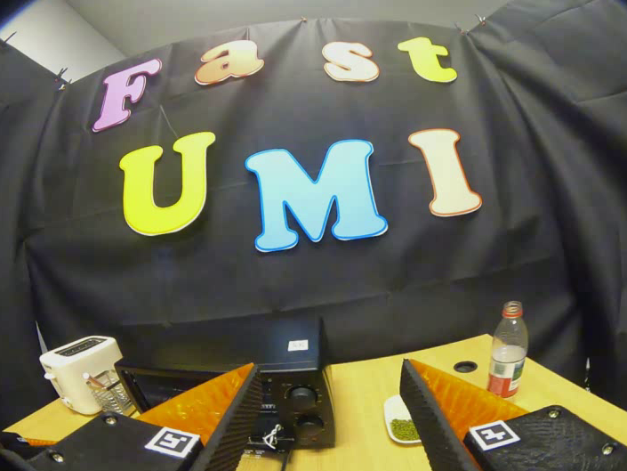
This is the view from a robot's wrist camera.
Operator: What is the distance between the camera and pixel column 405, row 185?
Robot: Looks like 71.6 cm.
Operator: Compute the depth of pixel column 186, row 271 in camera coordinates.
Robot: It's roughly 72.1 cm from the lens.
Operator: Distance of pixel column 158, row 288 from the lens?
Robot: 72.0 cm from the camera.
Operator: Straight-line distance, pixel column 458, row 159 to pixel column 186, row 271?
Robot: I get 83.8 cm.
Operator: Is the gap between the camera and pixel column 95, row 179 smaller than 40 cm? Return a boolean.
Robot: false
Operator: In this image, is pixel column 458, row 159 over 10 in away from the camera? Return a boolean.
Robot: true
